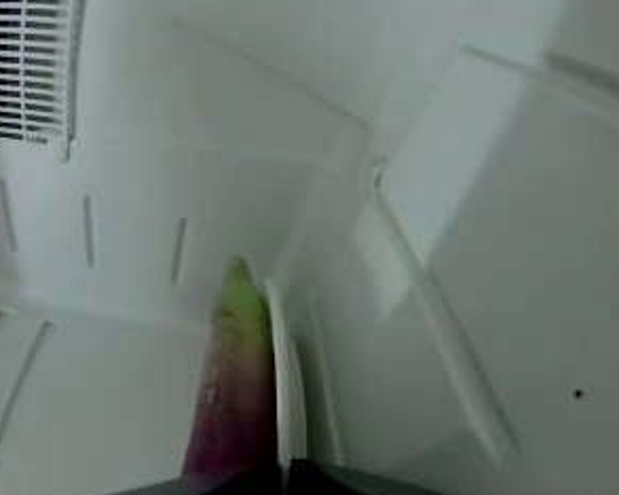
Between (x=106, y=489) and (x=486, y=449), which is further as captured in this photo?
(x=106, y=489)

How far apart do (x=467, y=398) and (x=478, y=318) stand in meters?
0.021

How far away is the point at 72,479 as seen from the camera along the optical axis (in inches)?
5.18

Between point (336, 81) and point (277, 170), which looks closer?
point (336, 81)

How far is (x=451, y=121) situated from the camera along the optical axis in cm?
10.4

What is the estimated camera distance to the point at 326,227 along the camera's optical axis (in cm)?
18.1

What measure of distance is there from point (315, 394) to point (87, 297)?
7.34 inches

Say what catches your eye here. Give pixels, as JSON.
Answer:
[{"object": "slim eggplant", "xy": [231, 381]}]

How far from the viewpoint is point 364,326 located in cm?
12.4

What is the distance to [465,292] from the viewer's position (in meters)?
0.083

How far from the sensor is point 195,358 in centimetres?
22.9

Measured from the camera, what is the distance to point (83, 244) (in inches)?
7.23

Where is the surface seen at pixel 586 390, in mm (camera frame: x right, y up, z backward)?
(54, -25, -47)

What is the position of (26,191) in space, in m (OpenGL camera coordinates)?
(-0.170, 0.042, -0.157)

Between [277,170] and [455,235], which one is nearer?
[455,235]

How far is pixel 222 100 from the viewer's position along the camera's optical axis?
151 millimetres

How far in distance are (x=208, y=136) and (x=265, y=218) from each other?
5.7 centimetres

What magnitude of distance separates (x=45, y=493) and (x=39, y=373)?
0.085m
